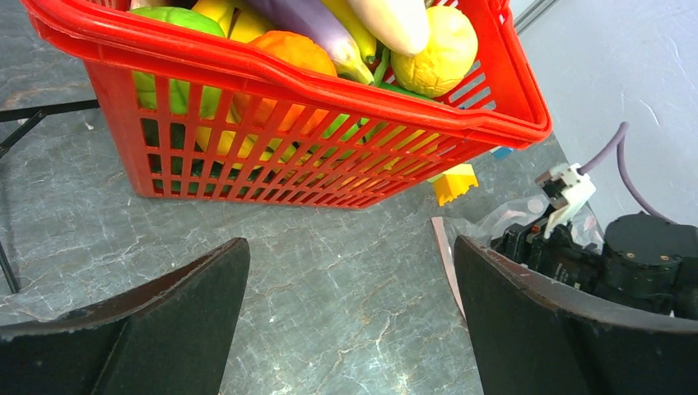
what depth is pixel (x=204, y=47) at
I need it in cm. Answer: 14.4 centimetres, roughly.
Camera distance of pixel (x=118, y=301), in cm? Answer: Around 8.2 centimetres.
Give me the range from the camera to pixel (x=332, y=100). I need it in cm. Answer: I'd say 17.7 centimetres.
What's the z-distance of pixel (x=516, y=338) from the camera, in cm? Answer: 9.2 centimetres, roughly.
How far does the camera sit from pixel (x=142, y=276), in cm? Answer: Close to 31.1 centimetres.
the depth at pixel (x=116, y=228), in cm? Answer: It's about 31.6 centimetres away.
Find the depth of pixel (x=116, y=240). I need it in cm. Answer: It's roughly 31.2 centimetres from the lens.
